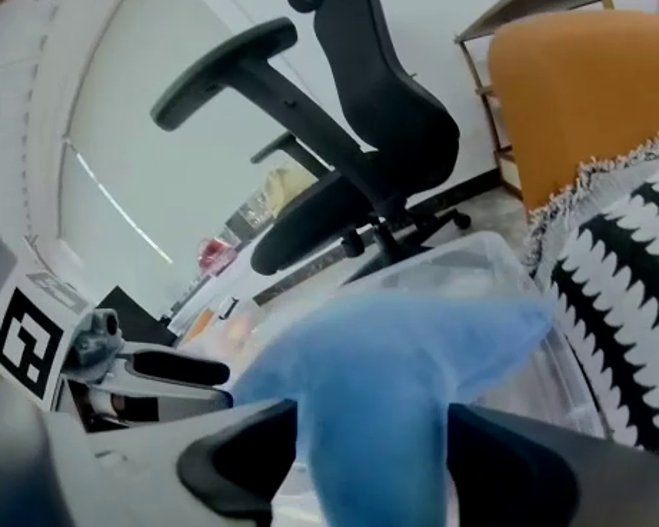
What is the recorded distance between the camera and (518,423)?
37 millimetres

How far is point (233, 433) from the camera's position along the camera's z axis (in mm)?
51

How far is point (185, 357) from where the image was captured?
0.646ft

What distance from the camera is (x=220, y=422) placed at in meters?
0.06

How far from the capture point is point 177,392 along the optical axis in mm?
120
